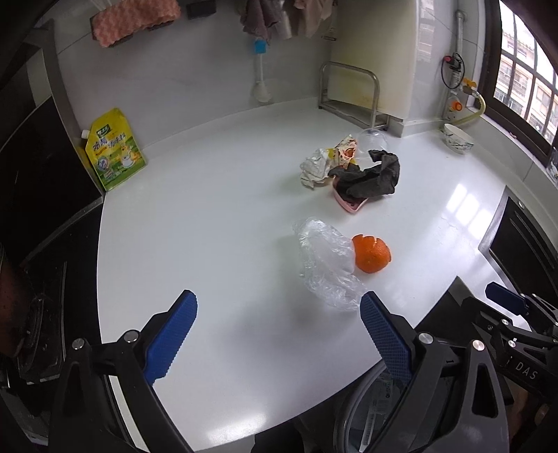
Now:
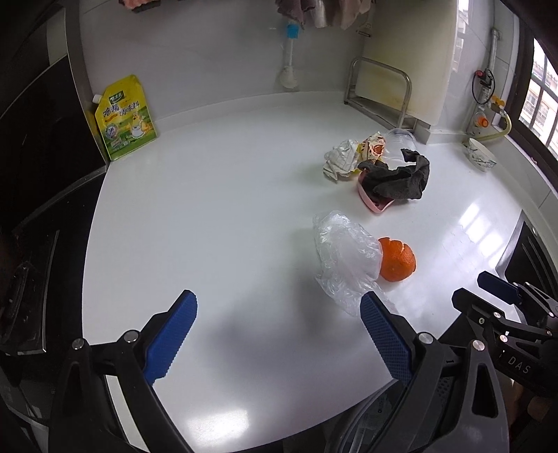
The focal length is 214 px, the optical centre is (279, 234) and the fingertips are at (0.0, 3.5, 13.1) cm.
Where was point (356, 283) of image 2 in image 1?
[335, 278]
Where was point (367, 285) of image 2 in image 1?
[346, 279]
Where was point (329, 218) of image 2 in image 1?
[306, 224]
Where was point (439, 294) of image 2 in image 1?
[418, 280]
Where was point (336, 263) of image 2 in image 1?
[314, 263]
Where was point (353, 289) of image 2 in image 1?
[332, 284]
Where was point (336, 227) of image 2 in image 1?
[312, 231]
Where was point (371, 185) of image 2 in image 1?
[344, 188]
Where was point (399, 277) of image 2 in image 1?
[376, 269]
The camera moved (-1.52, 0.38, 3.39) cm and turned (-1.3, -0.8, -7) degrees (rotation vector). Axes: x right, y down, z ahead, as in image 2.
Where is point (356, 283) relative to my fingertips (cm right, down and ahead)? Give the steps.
In image 1: (335, 278)
Lens distortion: too large to triangulate
Depth: about 18.7 cm
Right of the camera: about 7.2 cm
Down from the camera: about 4.6 cm
Offset = (right, down, depth) - fingertips = (7.2, 4.6, 18.7) - (0.0, 3.5, 13.1) = (7.2, 1.1, 5.6) cm
Between the fingers? no
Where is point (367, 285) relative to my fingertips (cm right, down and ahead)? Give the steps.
In image 1: (346, 279)
Lens distortion: too large to triangulate
Depth: about 18.7 cm
Right of the camera: about 8.4 cm
Down from the camera: about 4.9 cm
Offset = (right, down, depth) - fingertips = (8.4, 4.9, 18.7) - (0.0, 3.5, 13.1) = (8.4, 1.4, 5.6) cm
Between the fingers? no
